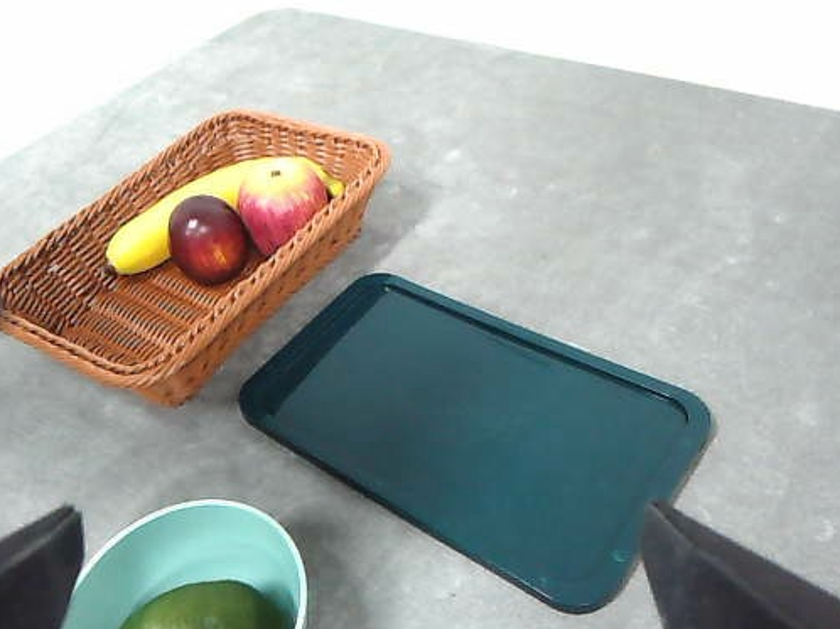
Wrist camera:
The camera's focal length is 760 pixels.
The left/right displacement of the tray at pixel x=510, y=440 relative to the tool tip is 3.5 in right.
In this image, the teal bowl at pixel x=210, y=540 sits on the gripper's left.
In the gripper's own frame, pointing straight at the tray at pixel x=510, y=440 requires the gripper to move down.
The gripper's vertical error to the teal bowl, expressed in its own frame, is 6.7 in down.
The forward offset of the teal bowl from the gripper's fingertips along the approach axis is 9.3 in.
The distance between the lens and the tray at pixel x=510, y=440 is 18.1 in.
